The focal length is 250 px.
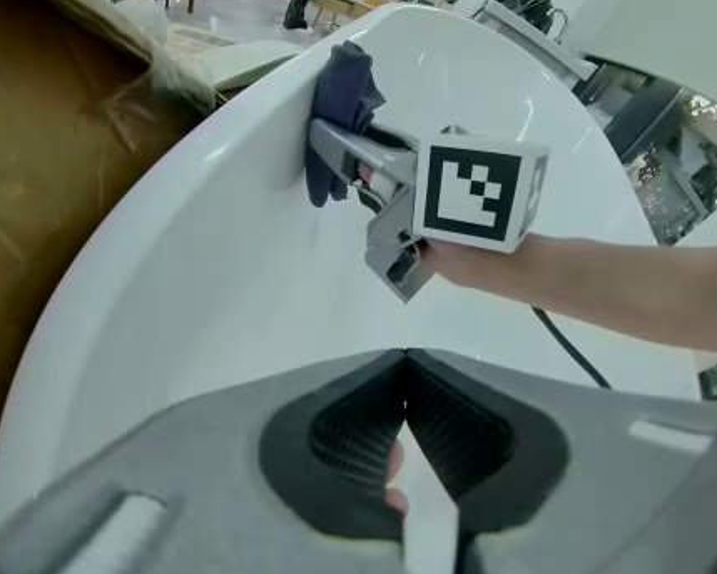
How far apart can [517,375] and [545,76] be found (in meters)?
0.925

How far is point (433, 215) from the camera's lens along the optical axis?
5.93 inches

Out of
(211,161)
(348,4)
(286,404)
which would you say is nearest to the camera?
(286,404)

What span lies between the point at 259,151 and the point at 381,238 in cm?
11.4

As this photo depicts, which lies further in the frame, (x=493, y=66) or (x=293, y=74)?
(x=493, y=66)

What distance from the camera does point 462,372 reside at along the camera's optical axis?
0.087 m

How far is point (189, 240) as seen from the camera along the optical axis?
0.405 feet

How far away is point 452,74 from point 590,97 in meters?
1.143

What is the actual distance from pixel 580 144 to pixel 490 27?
62.3 centimetres

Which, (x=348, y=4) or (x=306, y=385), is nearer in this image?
(x=306, y=385)

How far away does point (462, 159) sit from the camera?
123mm

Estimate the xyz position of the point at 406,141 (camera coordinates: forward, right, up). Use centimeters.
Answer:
(20.5, 4.2, 13.4)

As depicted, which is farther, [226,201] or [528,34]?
[528,34]

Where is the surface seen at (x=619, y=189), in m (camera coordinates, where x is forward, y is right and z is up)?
(0.354, 0.581, 0.189)

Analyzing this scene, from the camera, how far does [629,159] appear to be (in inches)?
23.70

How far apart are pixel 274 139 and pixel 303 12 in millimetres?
2979

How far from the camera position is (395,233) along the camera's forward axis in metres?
0.193

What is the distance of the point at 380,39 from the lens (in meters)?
0.298

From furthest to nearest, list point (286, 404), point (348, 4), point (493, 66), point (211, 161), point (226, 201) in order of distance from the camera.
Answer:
point (348, 4) > point (493, 66) > point (226, 201) > point (211, 161) > point (286, 404)

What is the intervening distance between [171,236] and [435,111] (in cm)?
73.6

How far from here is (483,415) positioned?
0.218 ft

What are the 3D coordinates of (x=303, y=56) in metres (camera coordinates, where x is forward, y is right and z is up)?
(0.178, -0.063, 0.211)

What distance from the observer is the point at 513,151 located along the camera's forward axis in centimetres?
10.7
